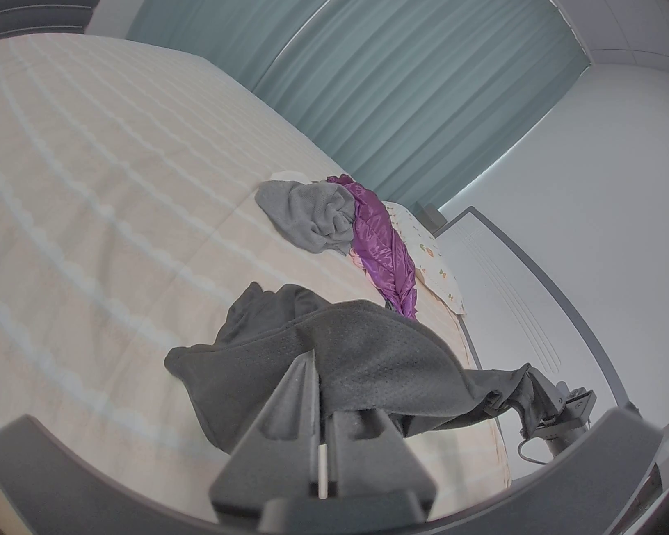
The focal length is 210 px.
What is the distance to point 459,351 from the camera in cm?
72.1

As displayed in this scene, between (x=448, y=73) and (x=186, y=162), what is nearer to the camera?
(x=186, y=162)

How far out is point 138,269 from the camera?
163 mm

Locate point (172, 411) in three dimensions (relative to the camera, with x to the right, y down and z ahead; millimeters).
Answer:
(-128, 121, 127)

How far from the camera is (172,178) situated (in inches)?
9.85

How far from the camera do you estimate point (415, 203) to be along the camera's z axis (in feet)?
5.416

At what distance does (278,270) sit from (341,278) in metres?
0.158

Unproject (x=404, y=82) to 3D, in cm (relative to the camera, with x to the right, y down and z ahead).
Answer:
(49.3, -123.7, 109.1)

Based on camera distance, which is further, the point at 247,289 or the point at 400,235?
the point at 400,235

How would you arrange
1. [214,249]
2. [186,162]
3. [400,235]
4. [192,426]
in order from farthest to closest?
[400,235]
[186,162]
[214,249]
[192,426]

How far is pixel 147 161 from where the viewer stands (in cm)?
22.6

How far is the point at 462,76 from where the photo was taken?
1.004m

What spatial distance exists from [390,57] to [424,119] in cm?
49.8

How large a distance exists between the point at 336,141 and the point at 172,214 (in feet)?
4.782

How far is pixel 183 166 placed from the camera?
27.7 cm

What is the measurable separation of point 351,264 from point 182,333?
38.9 centimetres

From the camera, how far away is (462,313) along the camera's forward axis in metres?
0.907

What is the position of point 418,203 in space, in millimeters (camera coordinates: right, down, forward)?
(704, -515, 1651)

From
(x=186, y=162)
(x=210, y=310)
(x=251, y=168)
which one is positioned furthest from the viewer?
(x=251, y=168)

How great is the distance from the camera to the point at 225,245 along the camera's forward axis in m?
0.266

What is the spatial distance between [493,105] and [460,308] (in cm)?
150.6

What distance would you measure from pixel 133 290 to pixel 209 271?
89 mm

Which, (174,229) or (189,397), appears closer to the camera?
(189,397)
